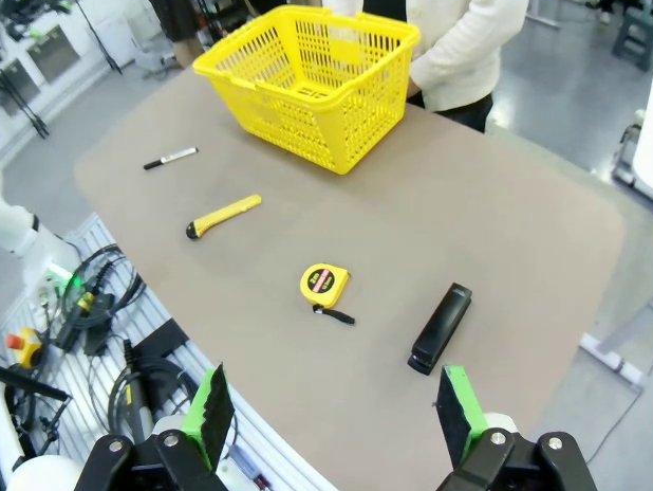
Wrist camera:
What's the straight distance from the stapler near 441,327 over to pixel 350,150? Round it. Answer: 0.32 m
what is distance of the stapler near 441,327 to the camera
Round it. Answer: 0.44 m
camera to pixel 350,150 longer than camera to pixel 568,87? True or false? Answer: False
I'm trying to figure out if pixel 411,143 or pixel 45,205 is closer to the camera. Which? Answer: Pixel 411,143
